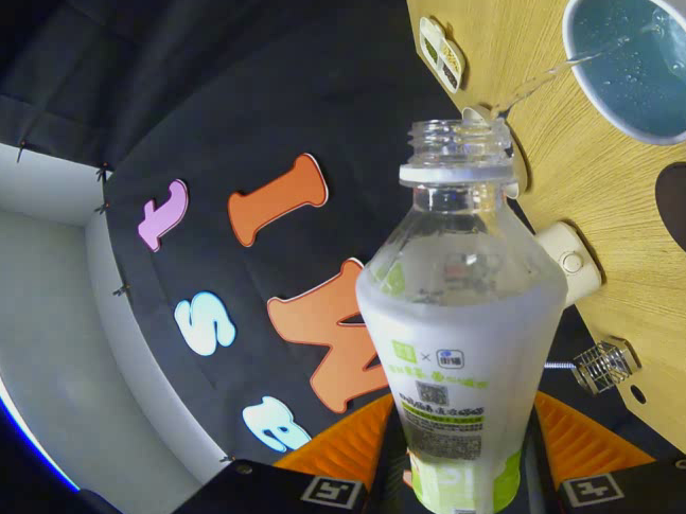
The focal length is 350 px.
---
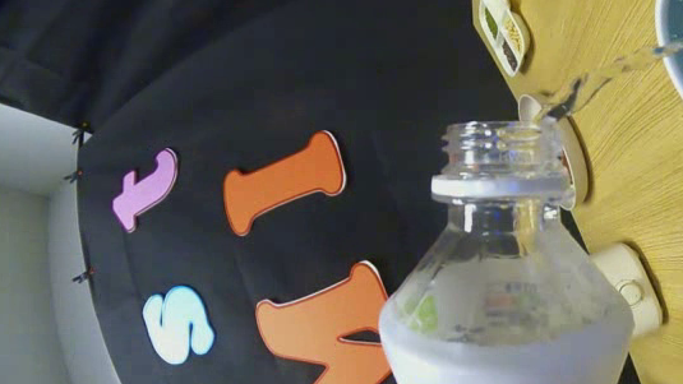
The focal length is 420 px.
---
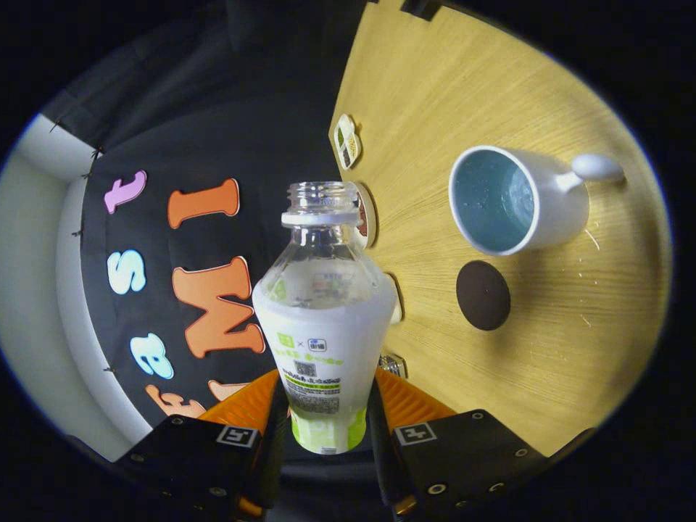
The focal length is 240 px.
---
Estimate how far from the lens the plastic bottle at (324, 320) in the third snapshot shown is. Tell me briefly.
Looks like 0.076 meters.

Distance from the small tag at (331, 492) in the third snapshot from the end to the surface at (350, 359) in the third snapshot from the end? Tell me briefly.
Looks like 0.773 meters.

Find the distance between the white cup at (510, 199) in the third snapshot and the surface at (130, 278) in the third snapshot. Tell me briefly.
roughly 1.129 meters

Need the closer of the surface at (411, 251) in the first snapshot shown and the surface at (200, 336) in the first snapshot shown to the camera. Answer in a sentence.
The surface at (411, 251) in the first snapshot shown is nearer the lens.

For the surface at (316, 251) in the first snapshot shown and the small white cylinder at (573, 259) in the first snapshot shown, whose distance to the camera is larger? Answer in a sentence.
The surface at (316, 251) in the first snapshot shown is further.

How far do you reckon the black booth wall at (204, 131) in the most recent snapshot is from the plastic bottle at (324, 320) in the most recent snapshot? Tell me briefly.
1.136 meters or so.

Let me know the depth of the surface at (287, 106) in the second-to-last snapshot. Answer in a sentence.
Its depth is about 0.991 meters.

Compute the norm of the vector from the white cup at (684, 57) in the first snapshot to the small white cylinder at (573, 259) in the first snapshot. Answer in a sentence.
They're about 0.360 meters apart.

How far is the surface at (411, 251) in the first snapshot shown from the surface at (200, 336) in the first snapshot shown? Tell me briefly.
About 1.086 meters, straight-line.

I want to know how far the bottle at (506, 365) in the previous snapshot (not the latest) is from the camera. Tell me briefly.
0.065 meters, roughly.

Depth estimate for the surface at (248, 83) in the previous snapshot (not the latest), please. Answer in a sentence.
I'd estimate 1.071 meters.

